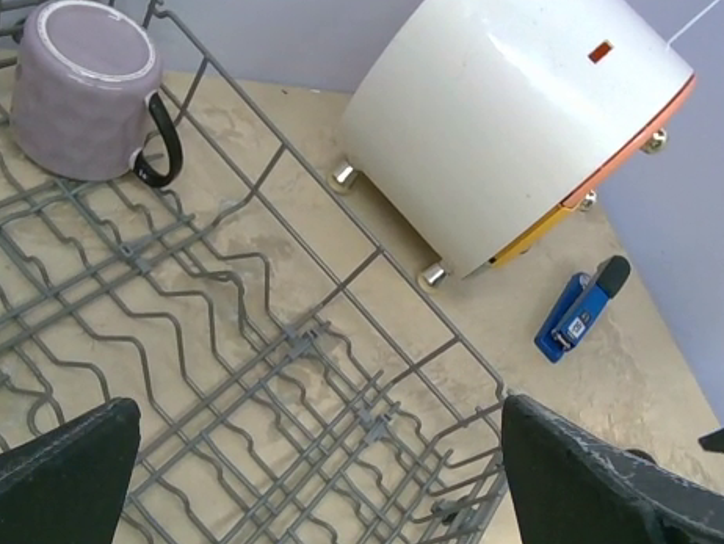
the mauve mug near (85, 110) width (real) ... 9 cm.
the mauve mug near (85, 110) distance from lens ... 37 cm.
